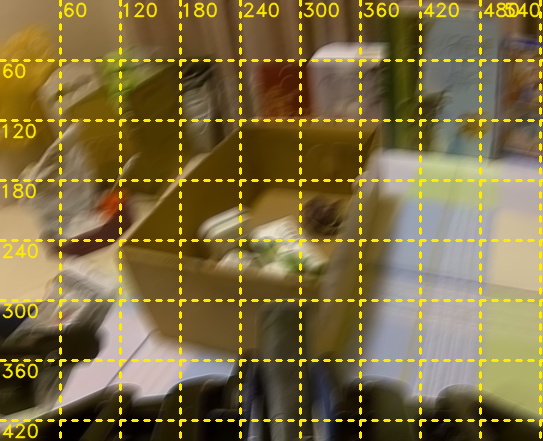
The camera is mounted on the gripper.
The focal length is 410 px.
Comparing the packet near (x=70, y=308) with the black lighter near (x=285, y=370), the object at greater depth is the packet.
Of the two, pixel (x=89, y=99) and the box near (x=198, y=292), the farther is pixel (x=89, y=99).
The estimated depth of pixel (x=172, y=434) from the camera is 68 millimeters.
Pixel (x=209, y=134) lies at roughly 1861 millimeters from the camera.
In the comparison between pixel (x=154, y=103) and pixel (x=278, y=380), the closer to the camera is pixel (x=278, y=380).
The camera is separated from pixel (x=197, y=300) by 391 millimeters.
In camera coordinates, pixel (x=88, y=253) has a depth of 1151 millimeters.
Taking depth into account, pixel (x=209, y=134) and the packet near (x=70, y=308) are 1727 millimeters apart.
